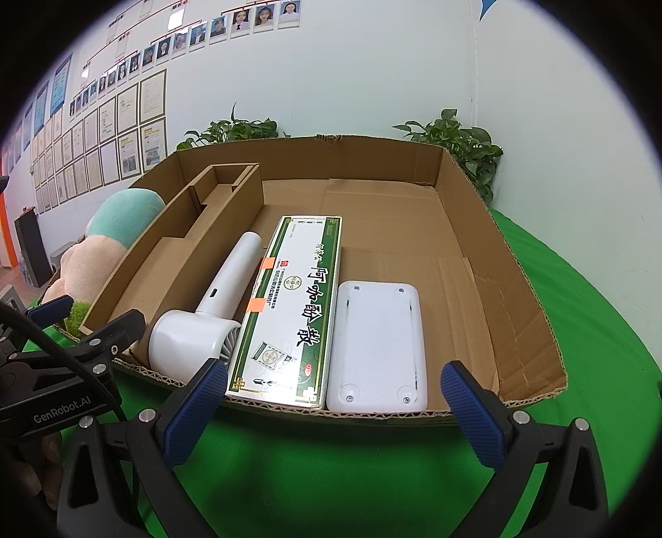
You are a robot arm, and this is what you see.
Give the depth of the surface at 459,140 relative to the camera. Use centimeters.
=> That's 77.6 centimetres.
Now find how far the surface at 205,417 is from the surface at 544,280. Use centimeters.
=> It comes to 50.2 centimetres.
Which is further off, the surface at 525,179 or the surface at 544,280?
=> The surface at 525,179, by depth.
